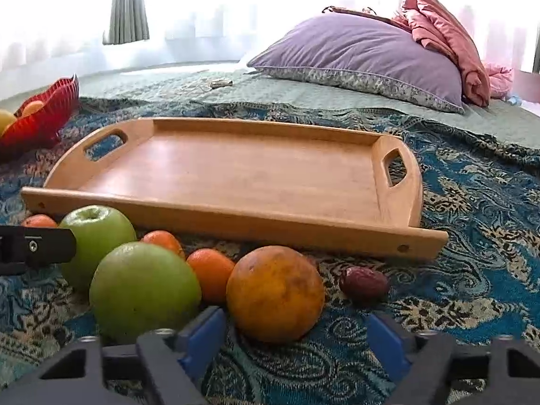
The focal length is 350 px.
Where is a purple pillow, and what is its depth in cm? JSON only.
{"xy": [362, 56], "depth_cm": 89.0}
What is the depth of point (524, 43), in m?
1.293
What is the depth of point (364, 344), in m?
0.176
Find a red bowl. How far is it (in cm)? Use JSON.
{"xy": [38, 119], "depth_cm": 38.4}
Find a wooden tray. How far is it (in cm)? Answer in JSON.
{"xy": [245, 178], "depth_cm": 33.5}
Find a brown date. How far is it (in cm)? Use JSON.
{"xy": [362, 282], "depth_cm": 20.0}
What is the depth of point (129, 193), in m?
0.302
